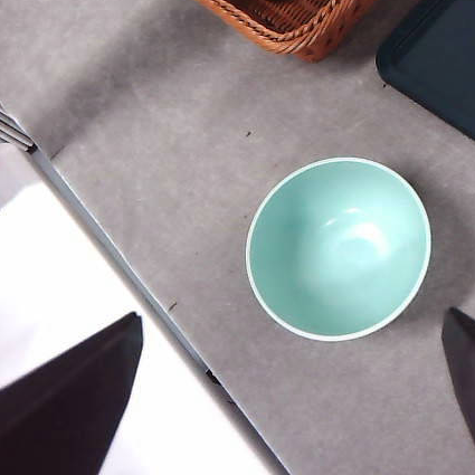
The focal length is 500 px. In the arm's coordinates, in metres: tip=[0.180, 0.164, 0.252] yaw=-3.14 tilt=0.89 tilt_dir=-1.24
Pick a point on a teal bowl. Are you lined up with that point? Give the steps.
Teal bowl: pixel (339, 248)
Where the gripper would land if it went straight down: (425, 404)
Offset right in the picture ≈ -0.050 m
Offset up in the picture ≈ 0.106 m
Picture right, in the arm's axes = (cos(yaw), sin(yaw)) = (cos(-3.14), sin(-3.14)) = (-1.000, -0.002)
Picture up, in the arm's axes = (-sin(yaw), cos(yaw)) = (0.002, -1.000)
Move = offset right × picture right + offset up × picture up = -0.050 × (-1.000, -0.002) + 0.106 × (0.002, -1.000) = (0.050, -0.106) m
New position = tip + move = (0.180, 0.164) + (0.050, -0.106) = (0.230, 0.058) m
Distance to move = √(0.050² + (-0.106)²) = 0.117 m
Lined up (within 0.02 m)? 0.117 ≥ 0.02, so no
